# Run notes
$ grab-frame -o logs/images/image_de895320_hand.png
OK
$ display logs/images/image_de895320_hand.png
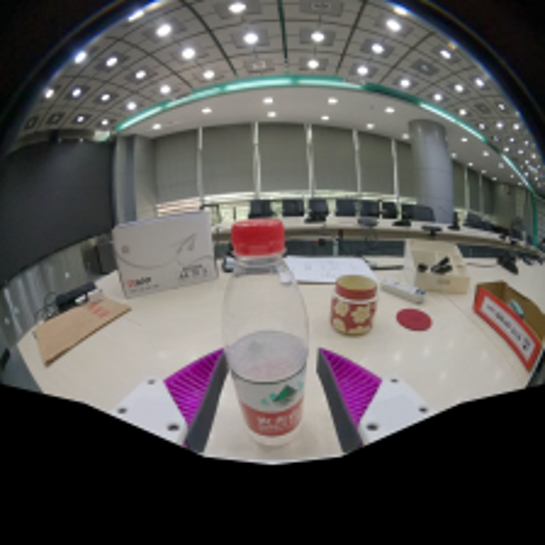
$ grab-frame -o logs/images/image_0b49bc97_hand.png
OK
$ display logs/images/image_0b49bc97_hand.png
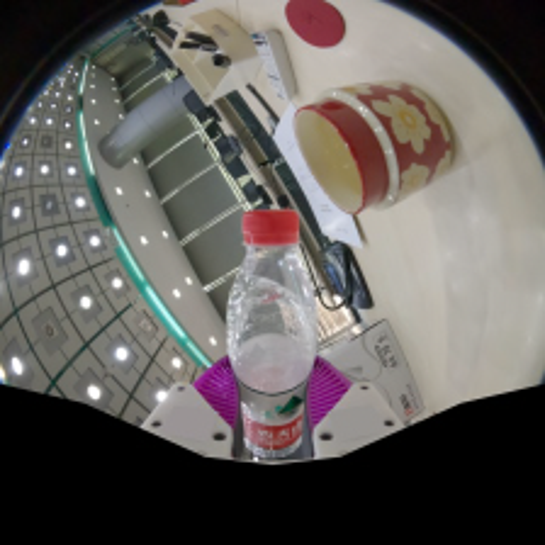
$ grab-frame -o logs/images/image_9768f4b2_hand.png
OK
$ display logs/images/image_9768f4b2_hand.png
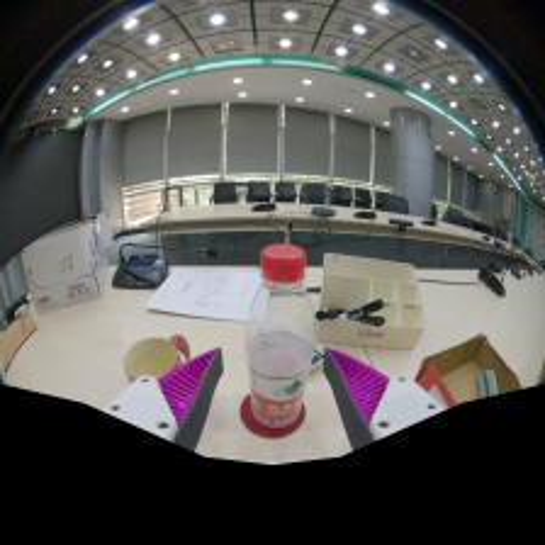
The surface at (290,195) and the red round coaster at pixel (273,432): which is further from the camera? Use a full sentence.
Comparing the surface at (290,195) with the red round coaster at pixel (273,432), the object at greater depth is the surface at (290,195).
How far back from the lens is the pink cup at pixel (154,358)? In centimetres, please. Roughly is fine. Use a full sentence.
The pink cup at pixel (154,358) is at a depth of 21 cm.
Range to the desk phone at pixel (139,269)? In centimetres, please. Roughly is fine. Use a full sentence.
The range from the camera to the desk phone at pixel (139,269) is 57 cm.
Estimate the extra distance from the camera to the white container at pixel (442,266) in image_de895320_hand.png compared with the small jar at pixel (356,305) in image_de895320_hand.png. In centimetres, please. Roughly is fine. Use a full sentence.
The difference in camera distance, the white container at pixel (442,266) in image_de895320_hand.png minus the small jar at pixel (356,305) in image_de895320_hand.png, is 11 cm.
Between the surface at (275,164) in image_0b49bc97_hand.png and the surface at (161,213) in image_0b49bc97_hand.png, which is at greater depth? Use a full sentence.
For the surface at (275,164) in image_0b49bc97_hand.png versus the surface at (161,213) in image_0b49bc97_hand.png, the deeper object is the surface at (161,213) in image_0b49bc97_hand.png.
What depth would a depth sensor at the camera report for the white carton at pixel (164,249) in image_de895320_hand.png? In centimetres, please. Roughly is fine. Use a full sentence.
The range from the camera to the white carton at pixel (164,249) in image_de895320_hand.png is 56 cm.
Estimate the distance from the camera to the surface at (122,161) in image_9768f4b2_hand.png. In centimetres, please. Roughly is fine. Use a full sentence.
The surface at (122,161) in image_9768f4b2_hand.png lies at roughly 365 cm from the camera.
